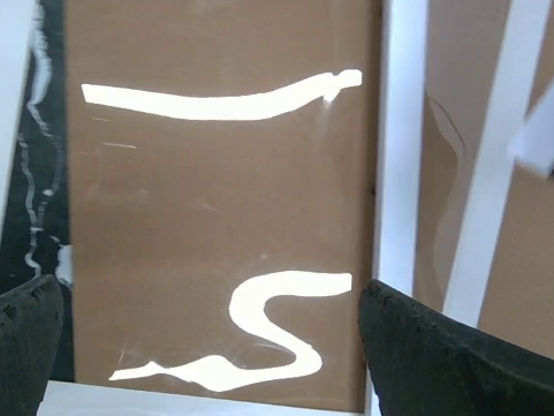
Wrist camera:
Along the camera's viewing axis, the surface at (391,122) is 28cm out.
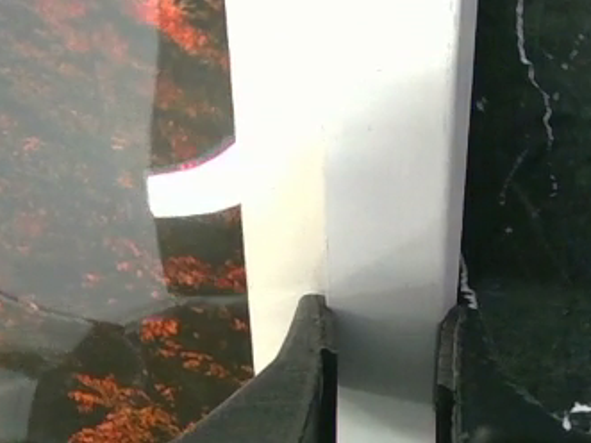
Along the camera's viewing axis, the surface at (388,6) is 12cm out.
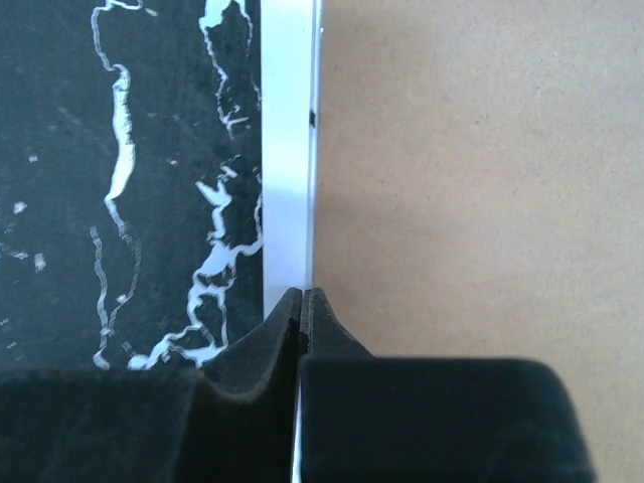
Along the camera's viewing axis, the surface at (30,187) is 17cm out.
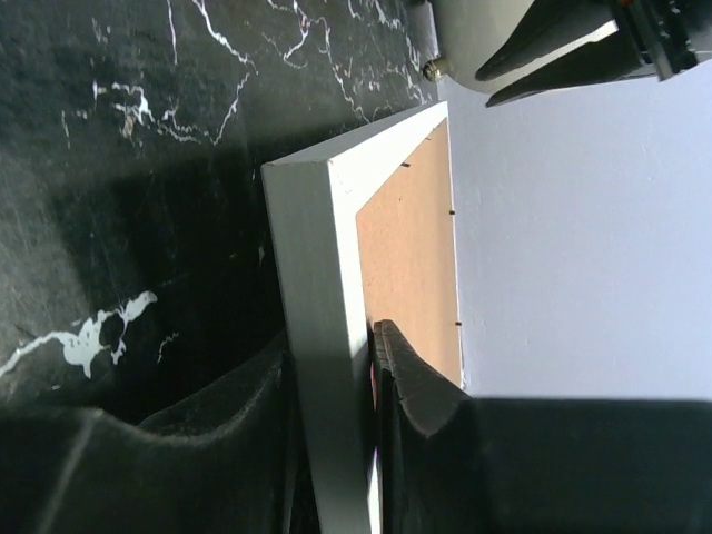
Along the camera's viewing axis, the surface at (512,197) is 72cm out.
